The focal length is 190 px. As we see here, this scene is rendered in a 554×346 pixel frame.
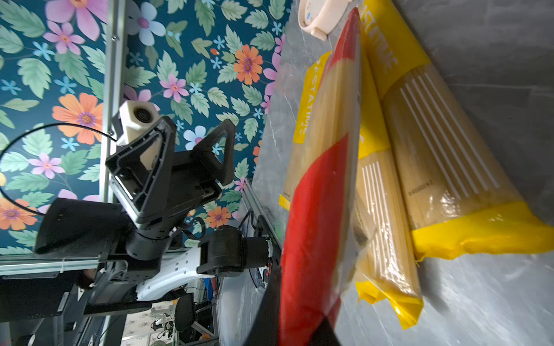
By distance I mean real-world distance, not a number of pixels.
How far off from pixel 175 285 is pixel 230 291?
37.2 centimetres

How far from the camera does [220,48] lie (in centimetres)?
56.5

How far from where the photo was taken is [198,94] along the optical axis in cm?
58.0

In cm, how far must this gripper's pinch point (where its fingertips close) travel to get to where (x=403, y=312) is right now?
13.7

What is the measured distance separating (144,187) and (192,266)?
10.18 inches

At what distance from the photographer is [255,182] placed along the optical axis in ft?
2.043

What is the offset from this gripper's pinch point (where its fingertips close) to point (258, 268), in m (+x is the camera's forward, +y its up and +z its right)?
(0.393, -0.190, -0.077)

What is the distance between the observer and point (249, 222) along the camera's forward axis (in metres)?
0.605

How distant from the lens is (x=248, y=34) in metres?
0.583

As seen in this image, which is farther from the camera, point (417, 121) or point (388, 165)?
point (388, 165)

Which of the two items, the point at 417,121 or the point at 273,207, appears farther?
the point at 273,207

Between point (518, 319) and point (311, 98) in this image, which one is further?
point (311, 98)

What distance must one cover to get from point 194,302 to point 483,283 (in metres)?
0.201

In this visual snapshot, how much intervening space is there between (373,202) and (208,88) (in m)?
0.572

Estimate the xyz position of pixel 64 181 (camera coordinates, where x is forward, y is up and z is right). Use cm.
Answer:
(51.2, -3.6, -59.6)

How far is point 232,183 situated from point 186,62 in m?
0.383

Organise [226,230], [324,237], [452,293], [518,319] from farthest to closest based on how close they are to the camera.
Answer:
[226,230] → [452,293] → [518,319] → [324,237]

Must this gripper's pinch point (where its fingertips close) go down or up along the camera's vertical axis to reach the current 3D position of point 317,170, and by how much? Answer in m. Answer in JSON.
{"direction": "up", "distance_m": 0.049}

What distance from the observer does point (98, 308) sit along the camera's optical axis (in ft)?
1.196

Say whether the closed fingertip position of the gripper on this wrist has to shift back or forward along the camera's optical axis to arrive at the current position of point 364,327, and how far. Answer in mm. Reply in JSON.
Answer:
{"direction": "back", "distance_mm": 32}

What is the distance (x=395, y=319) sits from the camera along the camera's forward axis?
20.0cm

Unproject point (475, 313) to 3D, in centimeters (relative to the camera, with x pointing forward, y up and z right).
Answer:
(14.9, -10.7, 14.3)

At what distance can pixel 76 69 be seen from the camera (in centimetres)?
45.8

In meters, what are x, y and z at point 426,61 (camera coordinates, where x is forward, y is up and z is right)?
(0.186, 0.095, 0.131)

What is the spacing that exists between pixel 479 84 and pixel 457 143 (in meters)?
0.058

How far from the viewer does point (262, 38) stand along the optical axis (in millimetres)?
601

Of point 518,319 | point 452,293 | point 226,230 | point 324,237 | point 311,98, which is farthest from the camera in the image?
point 226,230
